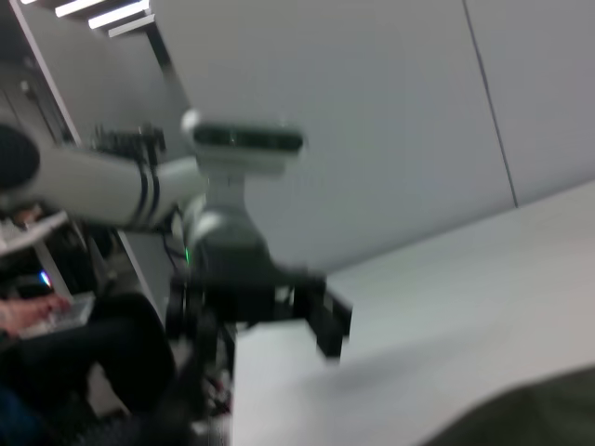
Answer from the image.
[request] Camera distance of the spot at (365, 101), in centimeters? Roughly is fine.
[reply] 84cm or so.
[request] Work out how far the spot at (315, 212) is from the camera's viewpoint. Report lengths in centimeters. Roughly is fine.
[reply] It's roughly 88cm from the lens.
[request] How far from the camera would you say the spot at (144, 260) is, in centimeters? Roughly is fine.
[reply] Approximately 345cm.
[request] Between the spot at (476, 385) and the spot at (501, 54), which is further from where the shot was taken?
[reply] My answer is the spot at (501, 54).
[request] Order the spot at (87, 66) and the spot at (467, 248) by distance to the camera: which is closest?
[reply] Should be the spot at (467, 248).
